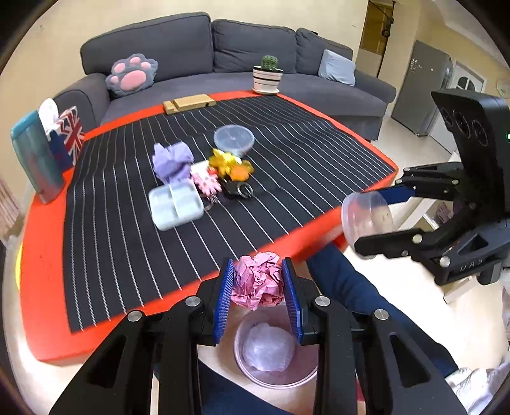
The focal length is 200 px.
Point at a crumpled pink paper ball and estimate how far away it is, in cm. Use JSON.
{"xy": [257, 284], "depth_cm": 10.7}
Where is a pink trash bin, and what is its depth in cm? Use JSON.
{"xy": [275, 353], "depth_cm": 46.5}
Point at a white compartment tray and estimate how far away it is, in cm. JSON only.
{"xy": [175, 207], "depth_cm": 20.1}
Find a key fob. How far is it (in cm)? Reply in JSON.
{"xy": [237, 188], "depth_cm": 22.6}
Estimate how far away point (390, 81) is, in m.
2.131
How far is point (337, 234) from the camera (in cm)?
25.0
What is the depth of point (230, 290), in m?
0.104
